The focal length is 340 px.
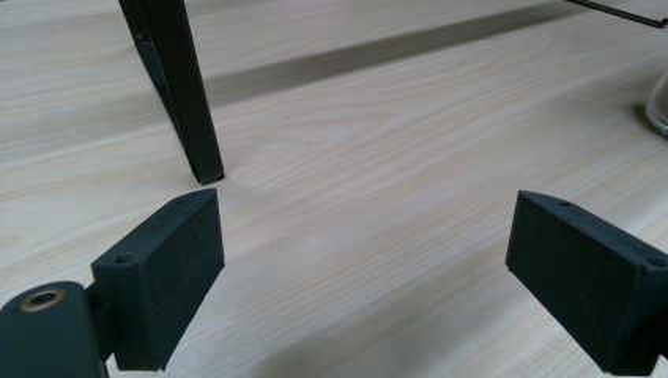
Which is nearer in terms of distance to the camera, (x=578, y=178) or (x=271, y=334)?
(x=271, y=334)

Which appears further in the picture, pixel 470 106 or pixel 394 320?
pixel 470 106

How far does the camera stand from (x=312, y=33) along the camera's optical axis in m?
0.254

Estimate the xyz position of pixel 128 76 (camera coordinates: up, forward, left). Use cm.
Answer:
(6.7, 20.0, 12.1)

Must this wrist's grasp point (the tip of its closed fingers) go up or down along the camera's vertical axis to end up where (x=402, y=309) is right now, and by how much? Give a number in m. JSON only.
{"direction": "down", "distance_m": 0.028}

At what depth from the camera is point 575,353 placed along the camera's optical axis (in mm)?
93

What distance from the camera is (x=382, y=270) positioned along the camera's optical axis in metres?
0.111

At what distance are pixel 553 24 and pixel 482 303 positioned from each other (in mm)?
279

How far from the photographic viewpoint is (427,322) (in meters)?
0.099

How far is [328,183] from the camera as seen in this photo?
0.139m

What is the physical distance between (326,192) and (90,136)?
11.5 centimetres

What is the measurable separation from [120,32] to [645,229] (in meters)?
0.324

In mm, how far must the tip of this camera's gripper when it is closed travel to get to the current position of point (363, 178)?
30

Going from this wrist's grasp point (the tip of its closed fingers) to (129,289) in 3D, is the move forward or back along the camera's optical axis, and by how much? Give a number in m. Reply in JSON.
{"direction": "back", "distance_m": 0.057}

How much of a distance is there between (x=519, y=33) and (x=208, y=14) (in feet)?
0.809

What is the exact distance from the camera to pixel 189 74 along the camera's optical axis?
0.352ft

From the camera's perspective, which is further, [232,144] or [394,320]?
[232,144]

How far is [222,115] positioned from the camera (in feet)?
0.565

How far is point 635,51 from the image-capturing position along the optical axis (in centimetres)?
24.4

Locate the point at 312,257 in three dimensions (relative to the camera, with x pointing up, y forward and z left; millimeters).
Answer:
(-23, 114, 7)

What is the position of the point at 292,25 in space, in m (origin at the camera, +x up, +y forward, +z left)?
(0.126, 0.264, 0.032)

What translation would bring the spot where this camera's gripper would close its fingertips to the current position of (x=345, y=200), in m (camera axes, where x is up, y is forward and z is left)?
(0.003, 0.019, 0.005)

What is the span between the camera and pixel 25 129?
0.159m

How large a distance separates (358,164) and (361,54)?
114 millimetres

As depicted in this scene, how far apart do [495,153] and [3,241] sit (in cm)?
19.2
